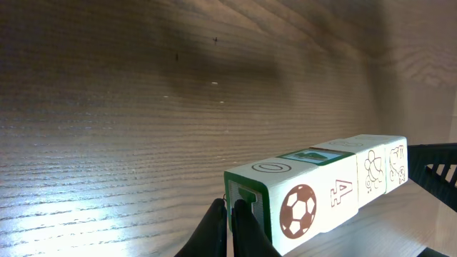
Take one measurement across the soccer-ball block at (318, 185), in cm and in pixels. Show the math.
Physical size ≈ 4.2 cm
Opposite edges: (308, 147), (330, 230)
Size in pixels = √((330 − 308)² + (230 − 147)²) = 86 px
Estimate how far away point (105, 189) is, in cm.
15.8
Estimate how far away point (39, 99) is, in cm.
13.2
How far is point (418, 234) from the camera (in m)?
0.61
